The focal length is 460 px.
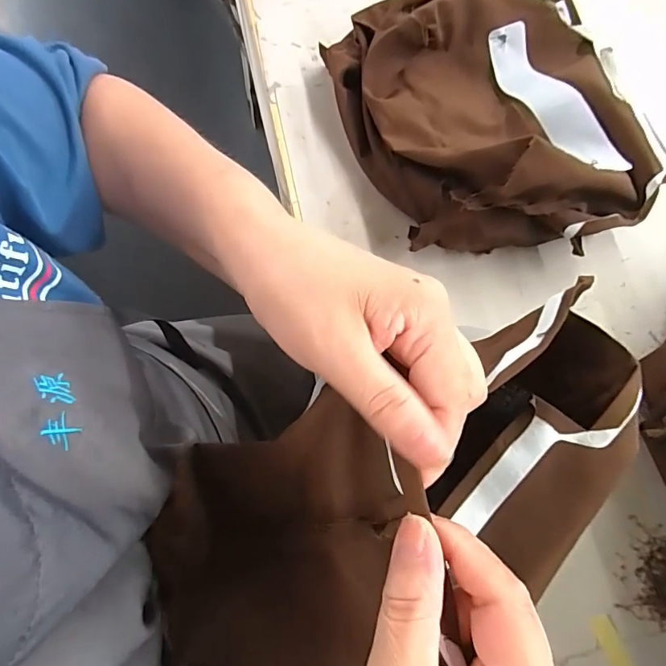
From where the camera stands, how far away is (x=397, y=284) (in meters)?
0.182

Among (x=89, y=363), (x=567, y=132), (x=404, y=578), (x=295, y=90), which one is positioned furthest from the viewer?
(x=295, y=90)

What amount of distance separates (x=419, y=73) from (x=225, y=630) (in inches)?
18.31

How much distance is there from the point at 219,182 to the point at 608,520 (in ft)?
1.230

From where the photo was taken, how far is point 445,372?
178mm

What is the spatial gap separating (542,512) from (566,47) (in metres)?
0.436

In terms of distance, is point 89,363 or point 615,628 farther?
point 615,628

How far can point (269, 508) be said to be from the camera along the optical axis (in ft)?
0.768

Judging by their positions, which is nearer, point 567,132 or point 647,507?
point 647,507

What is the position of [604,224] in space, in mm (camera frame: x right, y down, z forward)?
(216, -87, 383)

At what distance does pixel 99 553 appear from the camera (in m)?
0.193

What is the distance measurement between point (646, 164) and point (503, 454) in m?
0.307

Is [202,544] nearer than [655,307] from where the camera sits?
Yes

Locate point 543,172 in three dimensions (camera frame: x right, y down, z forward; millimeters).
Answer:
(148, -113, 337)

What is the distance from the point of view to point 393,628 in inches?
6.14

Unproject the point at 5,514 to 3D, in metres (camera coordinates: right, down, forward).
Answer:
(-0.112, 0.062, 0.151)

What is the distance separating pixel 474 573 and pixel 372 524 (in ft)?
0.139

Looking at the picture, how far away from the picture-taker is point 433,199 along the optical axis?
38.7cm

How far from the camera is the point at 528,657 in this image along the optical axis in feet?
0.488

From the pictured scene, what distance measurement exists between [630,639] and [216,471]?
323 millimetres

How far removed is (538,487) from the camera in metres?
0.248

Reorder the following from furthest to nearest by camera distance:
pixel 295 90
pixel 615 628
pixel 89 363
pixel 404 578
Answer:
pixel 295 90
pixel 615 628
pixel 89 363
pixel 404 578

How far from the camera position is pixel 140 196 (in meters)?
0.268
